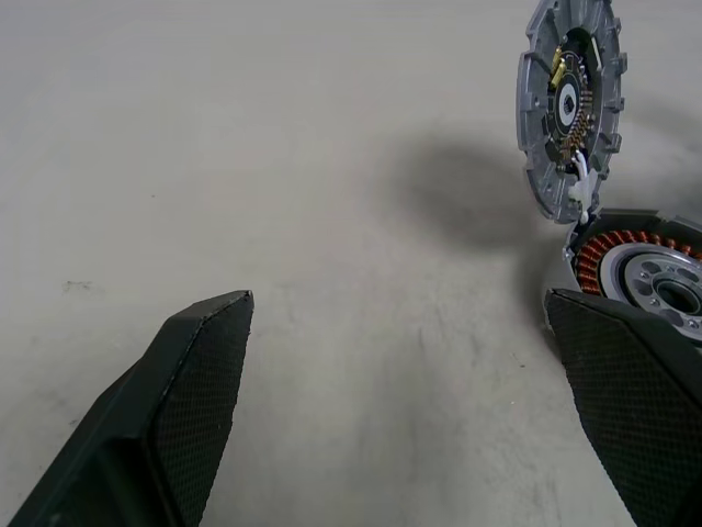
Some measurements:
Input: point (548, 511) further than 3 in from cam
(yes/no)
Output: Yes.
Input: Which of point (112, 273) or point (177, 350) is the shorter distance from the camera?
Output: Point (177, 350).
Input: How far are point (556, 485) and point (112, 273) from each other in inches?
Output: 5.9 in.
